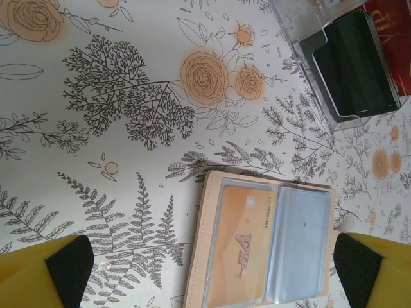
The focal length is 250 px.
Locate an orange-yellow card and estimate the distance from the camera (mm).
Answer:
[241,241], 187 mm

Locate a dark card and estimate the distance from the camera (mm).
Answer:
(353, 67), 216 mm

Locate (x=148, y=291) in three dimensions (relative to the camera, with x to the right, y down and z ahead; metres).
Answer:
(-0.038, 0.089, 0.161)

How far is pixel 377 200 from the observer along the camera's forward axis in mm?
306

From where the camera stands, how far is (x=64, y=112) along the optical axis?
13.8 cm

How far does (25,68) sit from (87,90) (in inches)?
1.19

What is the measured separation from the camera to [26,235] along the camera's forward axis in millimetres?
129

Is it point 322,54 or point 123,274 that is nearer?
point 123,274

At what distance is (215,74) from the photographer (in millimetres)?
188

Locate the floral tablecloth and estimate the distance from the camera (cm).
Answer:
(129, 77), 15.6 cm

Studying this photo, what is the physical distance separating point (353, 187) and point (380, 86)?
11.8 cm

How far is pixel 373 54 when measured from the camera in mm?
203

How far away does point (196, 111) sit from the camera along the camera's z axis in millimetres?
180

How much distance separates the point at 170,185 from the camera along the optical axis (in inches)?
6.65

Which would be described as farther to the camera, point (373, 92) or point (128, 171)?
point (373, 92)

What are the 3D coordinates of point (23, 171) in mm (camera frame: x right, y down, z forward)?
(-95, 9, 128)

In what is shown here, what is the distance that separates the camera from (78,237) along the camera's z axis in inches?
3.39

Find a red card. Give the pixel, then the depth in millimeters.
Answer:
[388, 26], 198 millimeters

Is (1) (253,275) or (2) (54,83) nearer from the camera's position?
(2) (54,83)

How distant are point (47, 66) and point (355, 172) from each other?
30.1 centimetres

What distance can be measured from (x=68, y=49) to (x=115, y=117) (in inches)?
1.75

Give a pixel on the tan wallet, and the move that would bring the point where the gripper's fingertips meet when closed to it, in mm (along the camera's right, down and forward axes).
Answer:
(205, 212), offset (-3, 6, 78)
